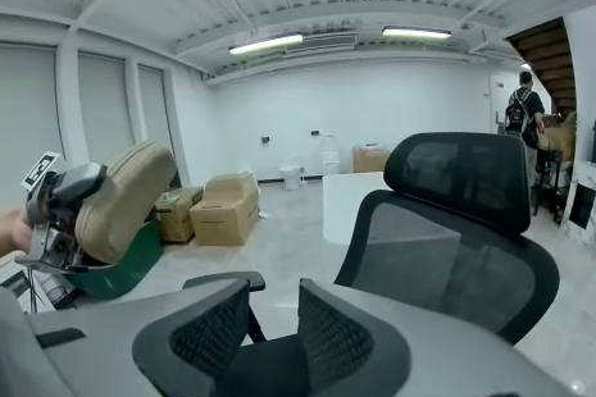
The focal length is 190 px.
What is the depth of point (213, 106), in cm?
412.3
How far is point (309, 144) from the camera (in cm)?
417.0
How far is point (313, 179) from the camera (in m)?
4.348
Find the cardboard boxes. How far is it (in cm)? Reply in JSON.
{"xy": [221, 211], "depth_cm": 198.4}
